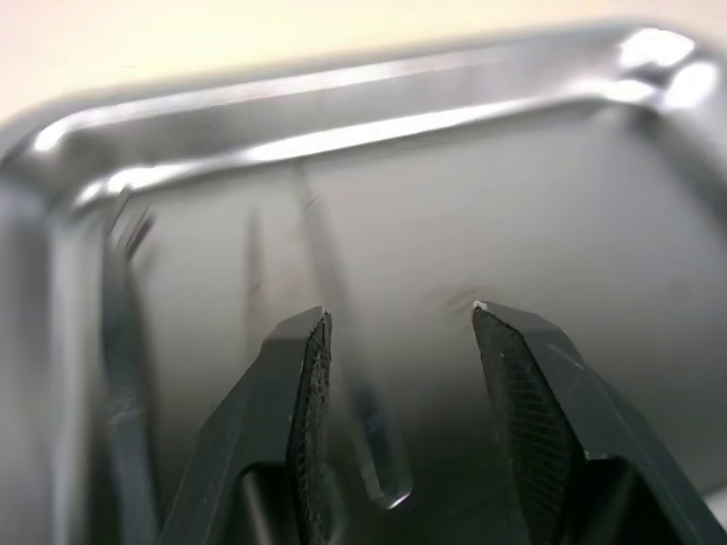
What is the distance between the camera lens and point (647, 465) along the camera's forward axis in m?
0.057

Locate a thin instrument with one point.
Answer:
[337,342]

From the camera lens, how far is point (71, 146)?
0.484 ft

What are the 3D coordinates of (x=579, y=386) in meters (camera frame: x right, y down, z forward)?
(0.031, 0.016, 0.066)

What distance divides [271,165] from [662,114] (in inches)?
6.83

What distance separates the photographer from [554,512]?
0.064 meters

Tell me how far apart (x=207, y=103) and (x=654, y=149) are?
0.184 meters

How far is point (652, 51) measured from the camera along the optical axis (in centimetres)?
20.8

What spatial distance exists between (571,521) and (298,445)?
0.125 ft

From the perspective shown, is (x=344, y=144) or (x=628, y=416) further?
(x=344, y=144)

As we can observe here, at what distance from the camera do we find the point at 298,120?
0.580 feet

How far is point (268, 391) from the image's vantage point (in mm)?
68

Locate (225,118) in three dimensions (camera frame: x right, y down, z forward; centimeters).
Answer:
(-4.9, -5.5, 16.6)

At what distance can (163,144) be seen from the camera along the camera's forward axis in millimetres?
160

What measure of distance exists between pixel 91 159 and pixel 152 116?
2.4 cm

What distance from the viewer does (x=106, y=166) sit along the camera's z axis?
0.154 m

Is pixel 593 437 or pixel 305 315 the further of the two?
pixel 305 315

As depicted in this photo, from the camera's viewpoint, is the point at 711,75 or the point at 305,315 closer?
the point at 305,315
